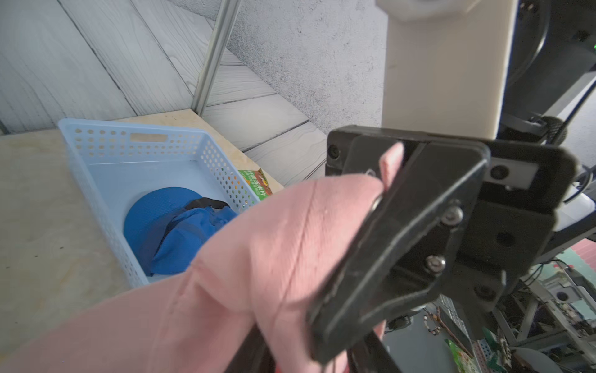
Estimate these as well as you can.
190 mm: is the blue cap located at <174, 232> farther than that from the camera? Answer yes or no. yes
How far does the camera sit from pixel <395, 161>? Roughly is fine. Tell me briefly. Estimated at 75 mm.
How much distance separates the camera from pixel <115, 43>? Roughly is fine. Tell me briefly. I'd estimate 397 mm.
